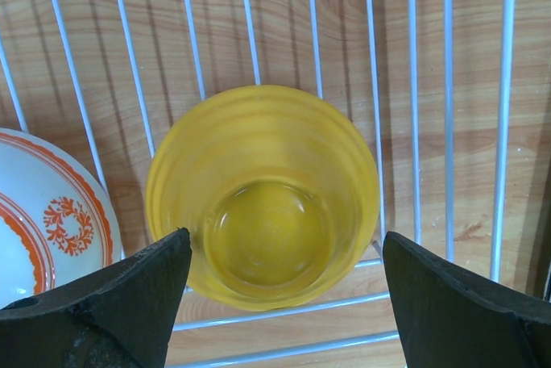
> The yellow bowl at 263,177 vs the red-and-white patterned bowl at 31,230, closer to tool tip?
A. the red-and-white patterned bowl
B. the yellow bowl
B
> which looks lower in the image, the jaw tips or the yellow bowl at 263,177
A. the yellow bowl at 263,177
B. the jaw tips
B
